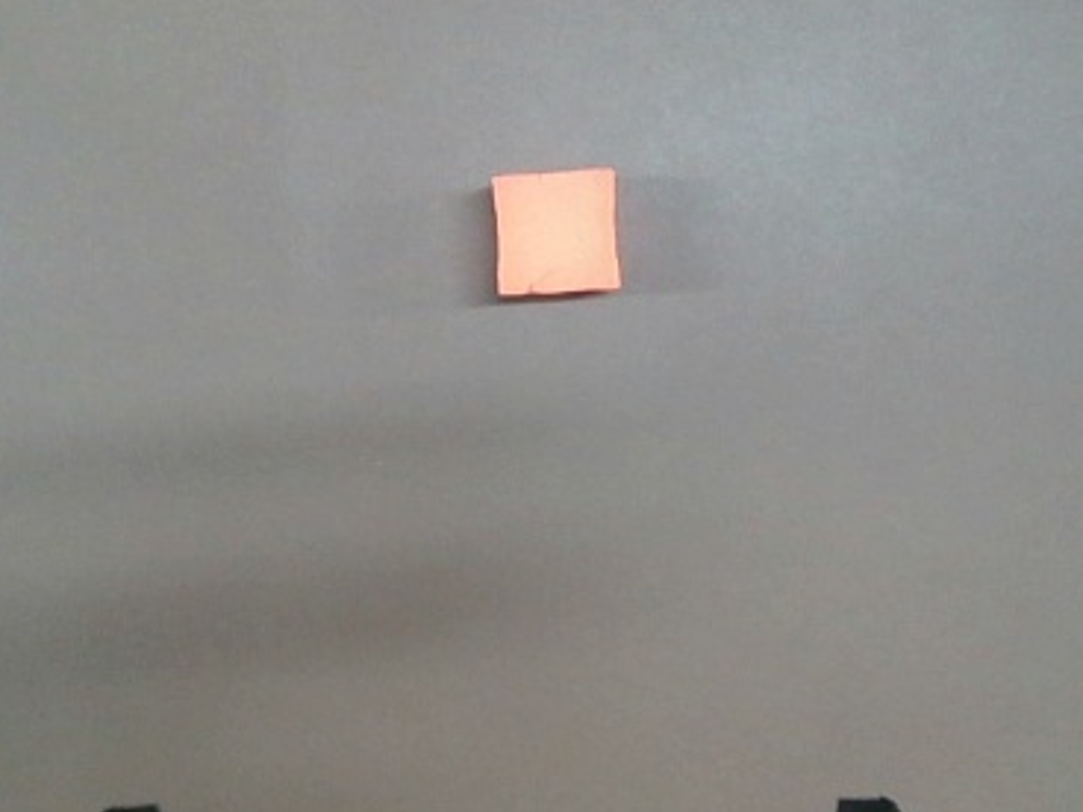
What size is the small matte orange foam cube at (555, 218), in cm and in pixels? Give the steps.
True span ~ 6.4 cm
Edge pixels: (552, 171), (560, 291)
Apparent span = sqrt((560 - 552)**2 + (291 - 171)**2) = 120 px
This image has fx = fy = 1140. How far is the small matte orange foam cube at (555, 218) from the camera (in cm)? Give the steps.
Depth = focal length * true span / apparent span = 1140 * 6.4 / 120 = 60.8 cm
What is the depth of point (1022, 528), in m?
0.646
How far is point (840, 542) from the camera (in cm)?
64.6
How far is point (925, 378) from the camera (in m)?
0.634
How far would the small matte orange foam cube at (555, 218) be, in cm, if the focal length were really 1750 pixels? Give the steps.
Depth = focal length * true span / apparent span = 1750 * 6.4 / 120 = 93.3 cm
